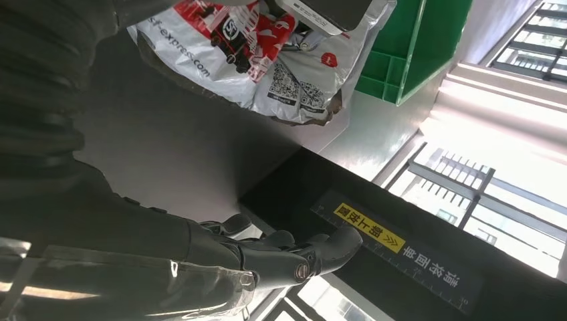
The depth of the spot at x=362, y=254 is 0.324m.
